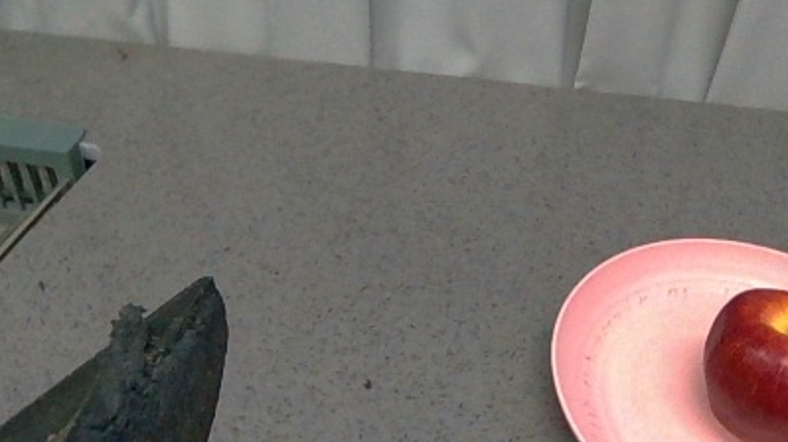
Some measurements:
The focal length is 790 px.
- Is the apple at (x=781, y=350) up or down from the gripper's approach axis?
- down
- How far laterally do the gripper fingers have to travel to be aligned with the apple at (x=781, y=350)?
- right 14 centimeters
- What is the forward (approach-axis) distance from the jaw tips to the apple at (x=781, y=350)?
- 21 centimeters
